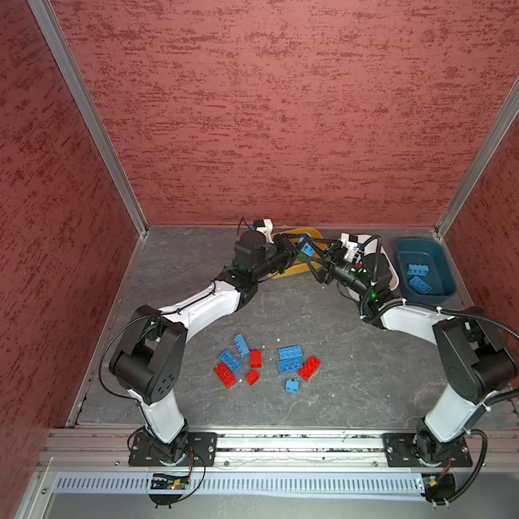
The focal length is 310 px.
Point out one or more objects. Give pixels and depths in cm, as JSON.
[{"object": "blue lego brick in bin", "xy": [416, 269], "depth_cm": 108.5}, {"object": "red lego brick small", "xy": [253, 376], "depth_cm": 86.1}, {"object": "red lego brick long", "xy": [227, 377], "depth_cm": 85.5}, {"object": "blue lego brick", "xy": [228, 358], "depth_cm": 89.4}, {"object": "red lego brick upright", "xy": [256, 355], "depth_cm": 90.7}, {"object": "blue lego brick slim", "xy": [241, 344], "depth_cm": 90.9}]
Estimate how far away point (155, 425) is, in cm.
58.8
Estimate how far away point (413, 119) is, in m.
0.923
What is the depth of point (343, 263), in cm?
78.1
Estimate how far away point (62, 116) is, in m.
0.816
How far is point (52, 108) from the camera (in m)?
0.779
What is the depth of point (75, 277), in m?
0.870
